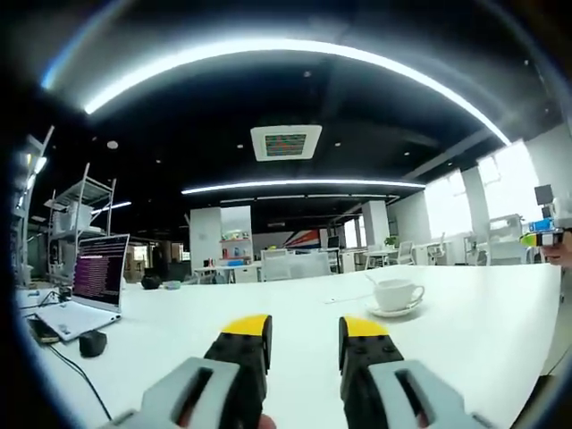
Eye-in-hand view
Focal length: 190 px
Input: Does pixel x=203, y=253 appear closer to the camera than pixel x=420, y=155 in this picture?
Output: no
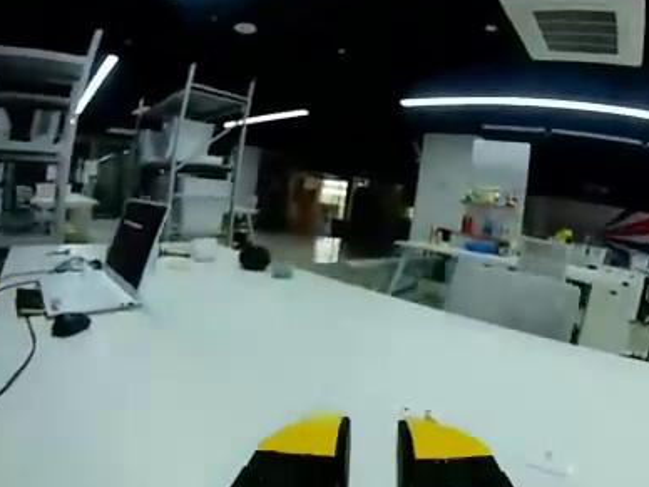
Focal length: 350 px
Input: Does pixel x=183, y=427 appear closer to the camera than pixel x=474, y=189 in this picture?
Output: yes
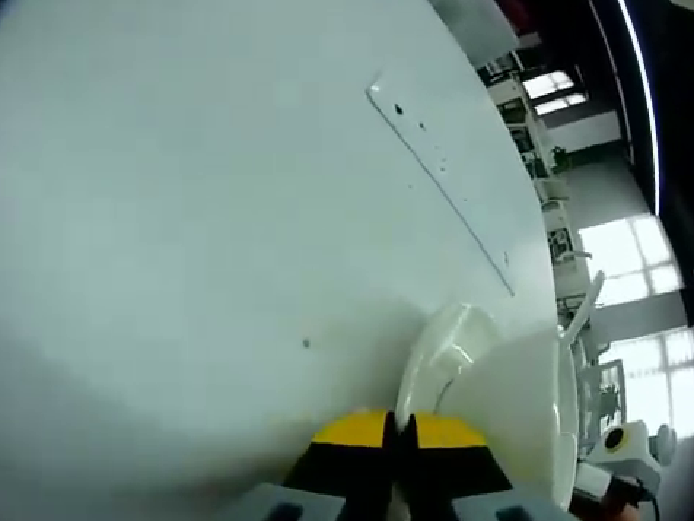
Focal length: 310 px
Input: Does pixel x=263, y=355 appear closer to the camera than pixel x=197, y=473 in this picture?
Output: no
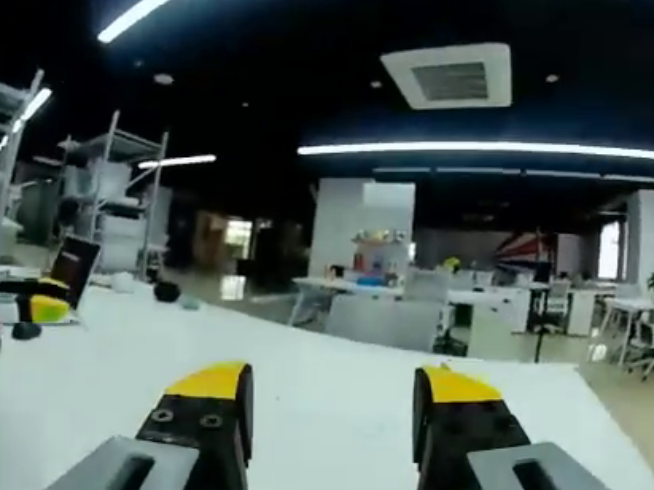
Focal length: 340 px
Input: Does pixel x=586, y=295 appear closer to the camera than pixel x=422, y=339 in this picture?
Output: no
